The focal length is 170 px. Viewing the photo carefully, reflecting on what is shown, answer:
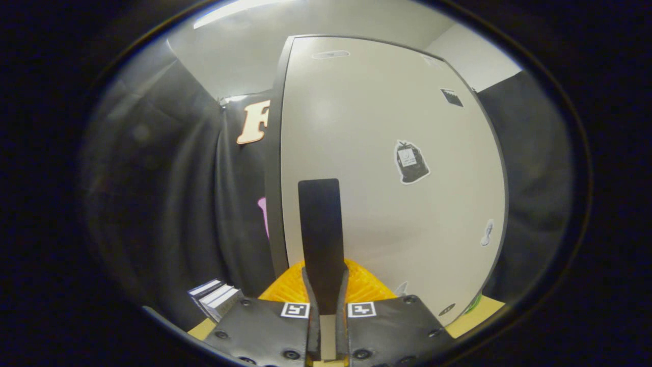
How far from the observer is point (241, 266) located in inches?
24.87

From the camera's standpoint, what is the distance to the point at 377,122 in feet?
0.543

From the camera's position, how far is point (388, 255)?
0.150 m

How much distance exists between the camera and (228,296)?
30.9 centimetres

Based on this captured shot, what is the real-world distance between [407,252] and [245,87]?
137.1cm

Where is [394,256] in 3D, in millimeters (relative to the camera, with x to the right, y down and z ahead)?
(65, 78, 150)

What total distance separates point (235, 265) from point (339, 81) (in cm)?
87.1

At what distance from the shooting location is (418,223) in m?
0.154

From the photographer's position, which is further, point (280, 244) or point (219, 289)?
point (219, 289)

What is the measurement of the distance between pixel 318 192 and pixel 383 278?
12.8cm

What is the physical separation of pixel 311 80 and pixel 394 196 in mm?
191

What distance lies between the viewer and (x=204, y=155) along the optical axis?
2.103 ft

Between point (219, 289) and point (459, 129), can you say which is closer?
point (459, 129)

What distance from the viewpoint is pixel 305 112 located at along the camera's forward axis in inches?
6.52

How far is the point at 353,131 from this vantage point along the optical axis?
164mm

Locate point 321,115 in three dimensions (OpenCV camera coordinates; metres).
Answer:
(-0.010, -0.093, 0.165)

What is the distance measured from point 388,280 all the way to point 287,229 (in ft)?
0.407

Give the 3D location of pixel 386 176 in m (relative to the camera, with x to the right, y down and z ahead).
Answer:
(0.055, -0.016, 0.159)

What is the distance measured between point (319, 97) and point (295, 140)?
0.070 m

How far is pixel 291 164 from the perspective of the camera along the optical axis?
159 millimetres

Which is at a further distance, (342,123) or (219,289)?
(219,289)
